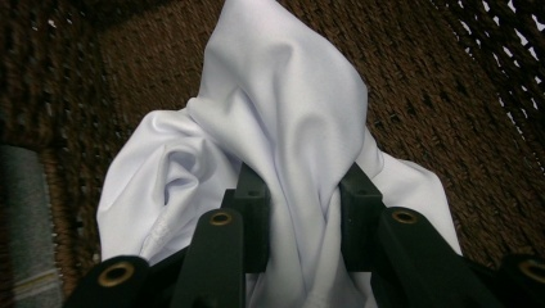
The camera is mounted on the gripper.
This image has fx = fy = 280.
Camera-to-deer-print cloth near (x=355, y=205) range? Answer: I can't see the deer-print cloth here.
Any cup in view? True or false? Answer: False
